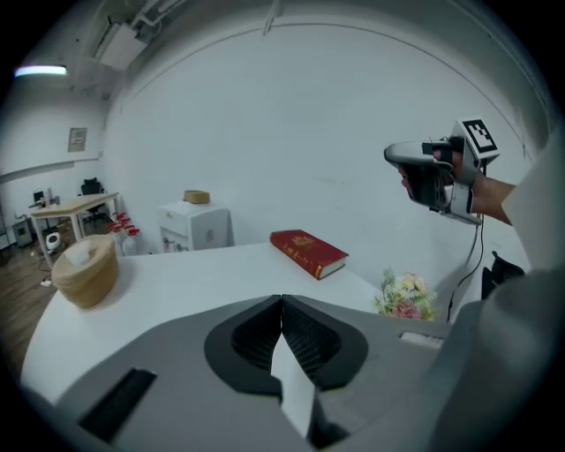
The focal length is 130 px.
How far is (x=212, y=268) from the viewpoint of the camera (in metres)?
0.36

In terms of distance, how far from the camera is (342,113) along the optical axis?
1.645 ft

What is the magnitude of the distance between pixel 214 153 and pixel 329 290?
3.045ft

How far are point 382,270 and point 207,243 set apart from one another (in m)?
1.00

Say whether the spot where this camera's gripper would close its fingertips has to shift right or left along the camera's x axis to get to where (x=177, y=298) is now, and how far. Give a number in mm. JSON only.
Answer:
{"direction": "left", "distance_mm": 241}

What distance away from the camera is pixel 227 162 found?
28.17 inches

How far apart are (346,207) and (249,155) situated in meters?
0.58

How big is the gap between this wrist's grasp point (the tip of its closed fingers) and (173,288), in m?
0.32

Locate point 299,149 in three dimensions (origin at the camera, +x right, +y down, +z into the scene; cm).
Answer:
(8.3, -37.6, 60.4)

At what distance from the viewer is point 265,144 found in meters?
0.64

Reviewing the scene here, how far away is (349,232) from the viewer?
0.65 meters

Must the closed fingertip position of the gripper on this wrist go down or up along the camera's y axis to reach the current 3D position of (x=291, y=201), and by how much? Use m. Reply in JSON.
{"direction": "up", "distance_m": 0.179}

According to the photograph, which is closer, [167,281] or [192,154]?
[167,281]

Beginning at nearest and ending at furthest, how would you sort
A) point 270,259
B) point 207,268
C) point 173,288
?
point 173,288, point 207,268, point 270,259

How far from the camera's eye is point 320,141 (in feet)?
1.87

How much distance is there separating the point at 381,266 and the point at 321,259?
518mm

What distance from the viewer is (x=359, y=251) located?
0.66m

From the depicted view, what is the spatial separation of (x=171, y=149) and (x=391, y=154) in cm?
133.1

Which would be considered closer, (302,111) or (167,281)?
(167,281)

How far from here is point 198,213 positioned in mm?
564

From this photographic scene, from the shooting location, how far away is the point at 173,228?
21.69 inches

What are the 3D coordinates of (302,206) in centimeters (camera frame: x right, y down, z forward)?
(10.1, -10.1, 68.0)

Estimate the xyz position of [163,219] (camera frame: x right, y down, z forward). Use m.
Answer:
(-0.618, -0.033, 0.558)

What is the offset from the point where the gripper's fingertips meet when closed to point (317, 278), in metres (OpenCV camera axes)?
(0.098, 0.110, 0.278)

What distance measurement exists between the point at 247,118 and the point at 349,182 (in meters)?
0.65

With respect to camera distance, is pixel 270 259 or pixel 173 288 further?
pixel 270 259

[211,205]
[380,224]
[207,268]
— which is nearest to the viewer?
[207,268]
